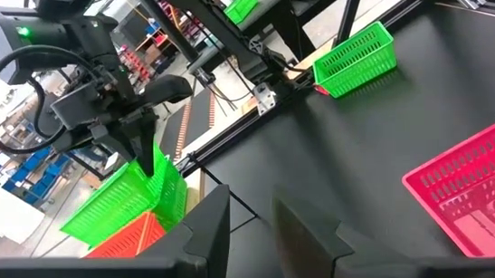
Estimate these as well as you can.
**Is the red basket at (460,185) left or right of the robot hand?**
right

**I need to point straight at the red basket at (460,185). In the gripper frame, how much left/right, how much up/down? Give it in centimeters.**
25.7cm to the right, then 9.9cm down

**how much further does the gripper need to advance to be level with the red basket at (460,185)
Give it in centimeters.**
19.8cm

